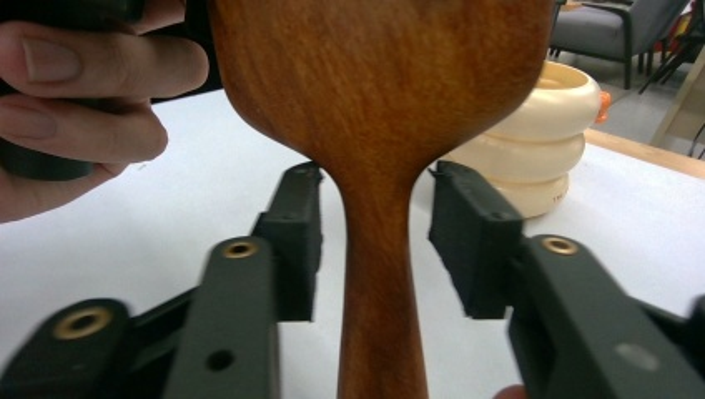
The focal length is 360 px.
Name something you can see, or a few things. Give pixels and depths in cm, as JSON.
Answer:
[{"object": "narrow wooden handle", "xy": [374, 275], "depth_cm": 9.5}]

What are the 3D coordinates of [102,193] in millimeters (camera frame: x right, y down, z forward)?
(-208, -6, 299)

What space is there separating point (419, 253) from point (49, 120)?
205mm

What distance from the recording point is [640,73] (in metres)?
3.001

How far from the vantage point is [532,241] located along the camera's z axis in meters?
0.077

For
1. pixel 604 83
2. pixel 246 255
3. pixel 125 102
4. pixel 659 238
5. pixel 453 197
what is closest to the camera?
pixel 246 255

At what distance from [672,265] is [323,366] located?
0.239 m

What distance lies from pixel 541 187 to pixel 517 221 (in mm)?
208

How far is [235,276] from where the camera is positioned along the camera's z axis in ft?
0.214

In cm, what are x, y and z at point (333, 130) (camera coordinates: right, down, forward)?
(-0.5, -1.8, 9.3)

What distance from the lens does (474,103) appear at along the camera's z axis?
89 millimetres

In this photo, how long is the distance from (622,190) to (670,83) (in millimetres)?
3484

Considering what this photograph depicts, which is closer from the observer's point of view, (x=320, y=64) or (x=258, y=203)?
(x=320, y=64)

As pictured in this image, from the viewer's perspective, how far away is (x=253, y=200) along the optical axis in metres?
0.295

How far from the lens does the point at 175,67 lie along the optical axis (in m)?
0.127

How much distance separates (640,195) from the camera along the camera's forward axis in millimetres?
307

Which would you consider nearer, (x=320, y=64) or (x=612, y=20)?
(x=320, y=64)

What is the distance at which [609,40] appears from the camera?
8.817 feet
